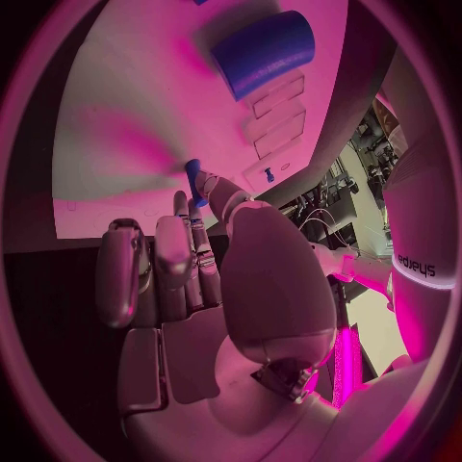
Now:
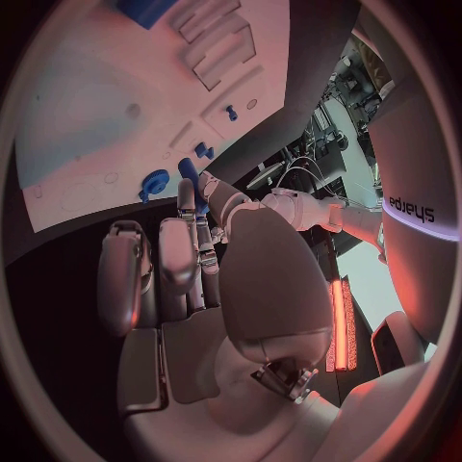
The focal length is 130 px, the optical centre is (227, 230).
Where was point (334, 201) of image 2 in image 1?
[347, 252]
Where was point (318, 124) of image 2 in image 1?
[331, 172]
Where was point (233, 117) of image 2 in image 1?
[271, 180]
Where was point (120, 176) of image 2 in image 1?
[159, 212]
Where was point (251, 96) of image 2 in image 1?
[287, 161]
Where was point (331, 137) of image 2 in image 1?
[343, 183]
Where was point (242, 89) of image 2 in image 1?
[281, 155]
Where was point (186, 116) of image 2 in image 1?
[231, 173]
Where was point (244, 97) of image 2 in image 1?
[281, 161]
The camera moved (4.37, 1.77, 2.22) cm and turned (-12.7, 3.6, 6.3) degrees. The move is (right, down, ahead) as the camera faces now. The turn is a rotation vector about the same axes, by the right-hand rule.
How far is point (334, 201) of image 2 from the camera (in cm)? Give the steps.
Match in image 1: (347, 252)
Lens distortion: too large to triangulate
Estimated depth ≈ 42.0 cm
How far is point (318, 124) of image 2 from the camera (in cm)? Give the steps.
Match in image 1: (331, 172)
Lens distortion: too large to triangulate
Estimated depth ≈ 126.2 cm
